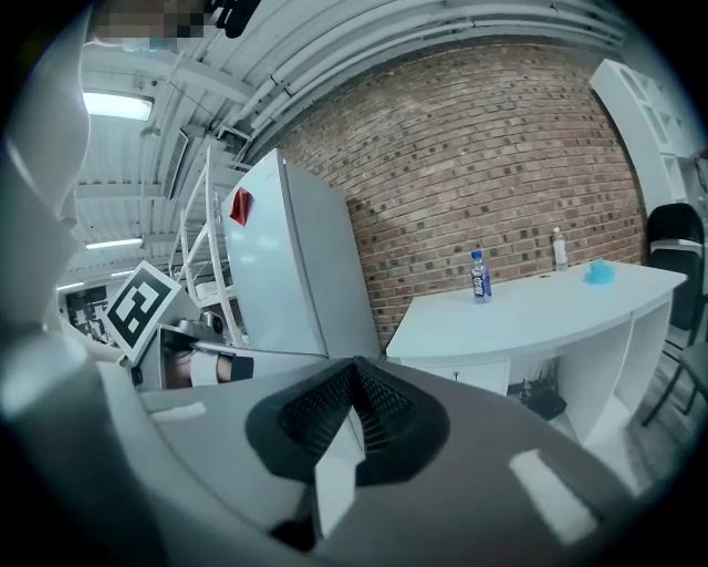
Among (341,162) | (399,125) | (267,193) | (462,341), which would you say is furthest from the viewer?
(341,162)

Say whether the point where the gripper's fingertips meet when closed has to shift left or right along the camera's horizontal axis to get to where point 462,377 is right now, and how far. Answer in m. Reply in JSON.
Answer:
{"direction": "right", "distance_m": 0.334}

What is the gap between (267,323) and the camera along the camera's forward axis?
0.672 m

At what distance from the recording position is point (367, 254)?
1.067 m

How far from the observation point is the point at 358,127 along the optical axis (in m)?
0.938

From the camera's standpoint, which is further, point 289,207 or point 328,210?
point 328,210

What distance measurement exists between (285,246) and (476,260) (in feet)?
2.353

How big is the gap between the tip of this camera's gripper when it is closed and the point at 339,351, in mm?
632

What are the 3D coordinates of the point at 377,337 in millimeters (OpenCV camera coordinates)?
(158, 410, 1089)

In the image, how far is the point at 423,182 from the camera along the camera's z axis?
0.846m

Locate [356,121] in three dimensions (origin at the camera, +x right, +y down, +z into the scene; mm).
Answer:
(17, -1101, 932)

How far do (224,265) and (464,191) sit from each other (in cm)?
228.6

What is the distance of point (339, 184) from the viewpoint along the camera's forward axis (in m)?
1.084

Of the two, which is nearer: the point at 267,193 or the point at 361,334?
the point at 267,193

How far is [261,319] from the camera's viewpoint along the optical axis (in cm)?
68.9

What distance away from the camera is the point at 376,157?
0.934m

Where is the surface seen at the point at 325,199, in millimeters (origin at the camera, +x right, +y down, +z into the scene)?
(-146, -391, 801)

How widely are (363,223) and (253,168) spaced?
2.257 ft

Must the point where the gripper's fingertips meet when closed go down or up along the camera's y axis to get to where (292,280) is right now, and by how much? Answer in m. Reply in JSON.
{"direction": "up", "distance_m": 0.039}

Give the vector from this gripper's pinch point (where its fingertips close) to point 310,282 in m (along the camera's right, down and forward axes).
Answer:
(-0.155, -0.030, 0.494)

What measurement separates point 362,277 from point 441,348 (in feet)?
2.249

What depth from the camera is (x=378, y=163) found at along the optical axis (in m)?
0.935

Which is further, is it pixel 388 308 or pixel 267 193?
pixel 388 308

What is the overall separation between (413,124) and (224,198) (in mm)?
1276

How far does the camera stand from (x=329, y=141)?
1.055 m

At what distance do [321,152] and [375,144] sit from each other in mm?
444

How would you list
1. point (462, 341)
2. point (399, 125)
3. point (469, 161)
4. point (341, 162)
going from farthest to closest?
point (341, 162) > point (399, 125) > point (469, 161) > point (462, 341)
